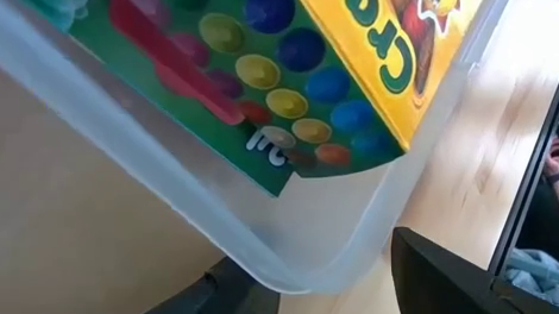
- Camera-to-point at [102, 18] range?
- about 0.077 m
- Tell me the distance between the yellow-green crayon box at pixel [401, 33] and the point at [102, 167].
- about 0.072 m
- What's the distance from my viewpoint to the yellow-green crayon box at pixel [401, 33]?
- about 0.084 m
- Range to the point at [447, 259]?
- about 0.080 m
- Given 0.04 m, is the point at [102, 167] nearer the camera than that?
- no
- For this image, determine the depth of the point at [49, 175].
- about 0.082 m
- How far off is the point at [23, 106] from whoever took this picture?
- about 0.080 m
